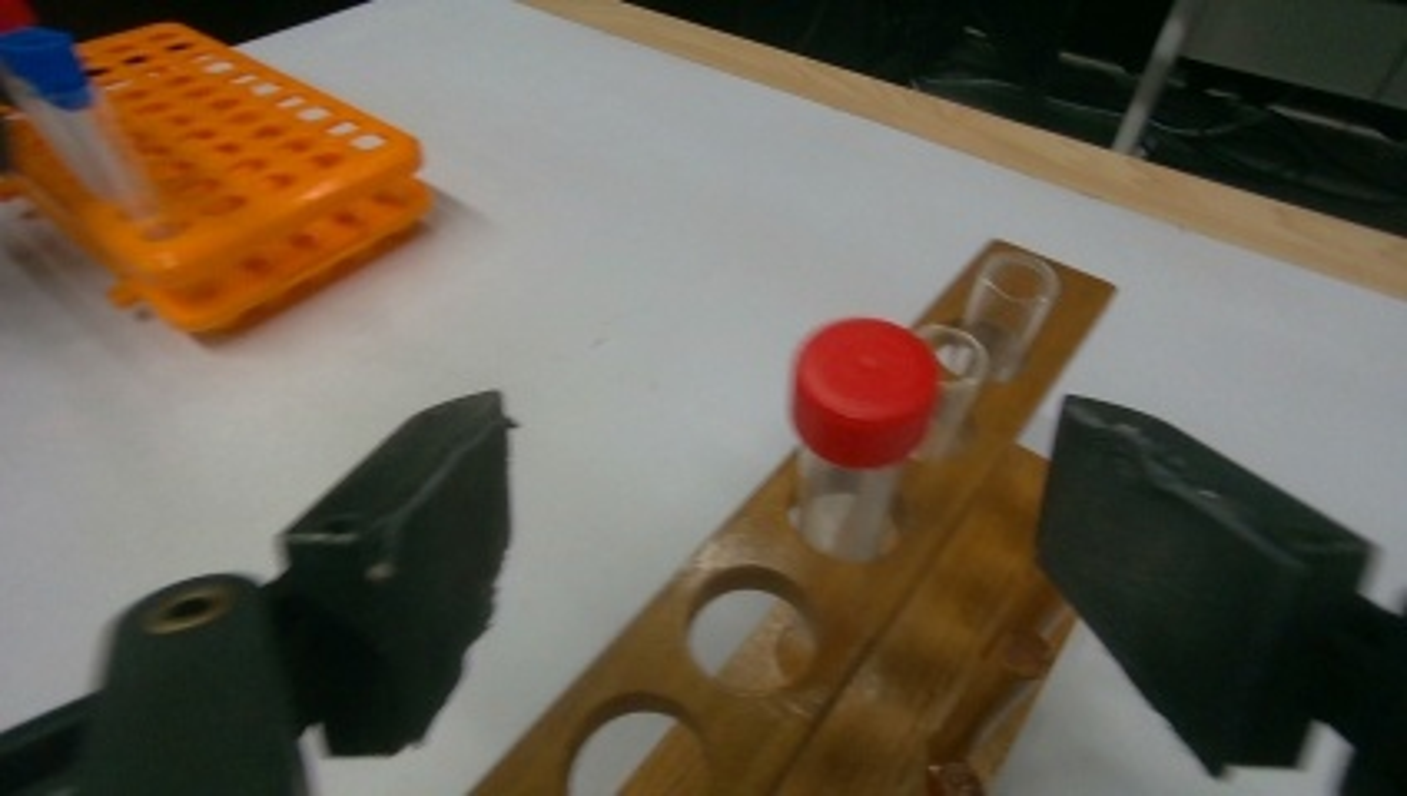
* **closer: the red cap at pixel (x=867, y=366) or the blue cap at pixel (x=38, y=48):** the red cap
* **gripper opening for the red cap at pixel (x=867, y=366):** 2.0 cm
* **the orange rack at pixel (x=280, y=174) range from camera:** 30.6 cm
